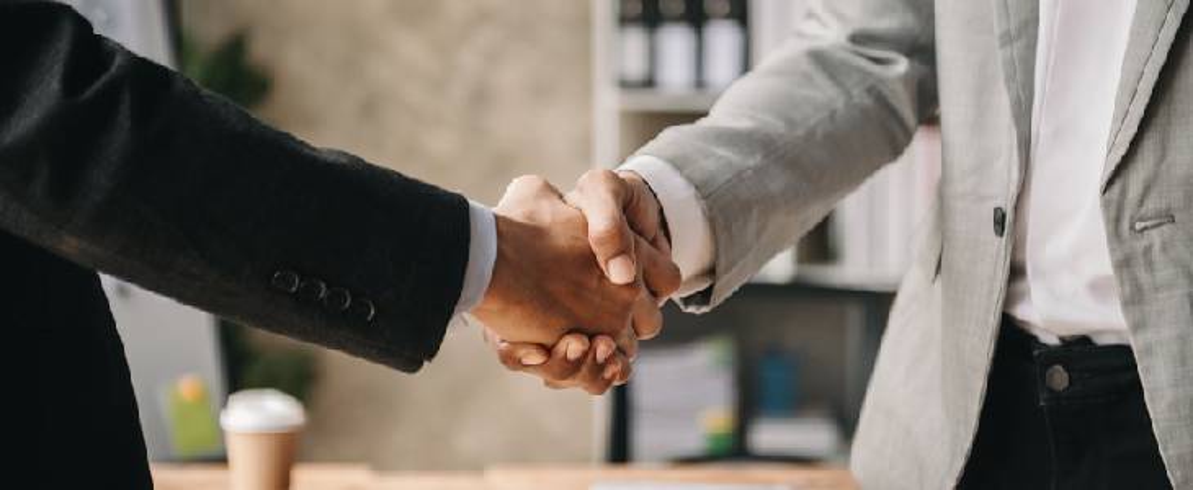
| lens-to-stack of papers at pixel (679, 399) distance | 3.96 meters. |
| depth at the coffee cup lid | 2.34 meters. |
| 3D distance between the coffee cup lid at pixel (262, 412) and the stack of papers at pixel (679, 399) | 1.70 meters. |
